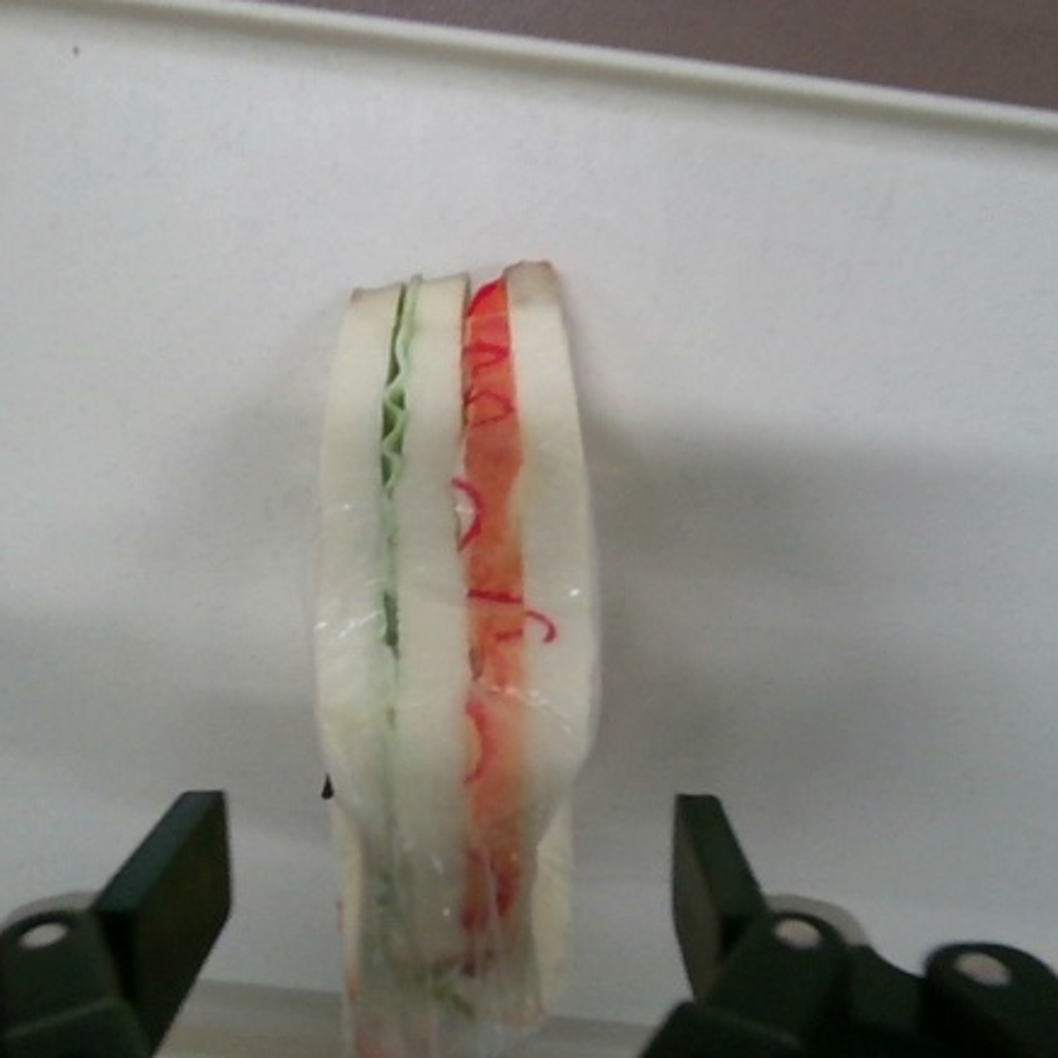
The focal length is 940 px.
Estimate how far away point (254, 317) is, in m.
0.21
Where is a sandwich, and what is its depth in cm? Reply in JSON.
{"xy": [455, 655], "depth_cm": 15.3}
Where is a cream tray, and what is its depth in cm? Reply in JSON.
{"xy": [907, 414], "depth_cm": 21.8}
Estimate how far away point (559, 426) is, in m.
0.17
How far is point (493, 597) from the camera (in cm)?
15.9
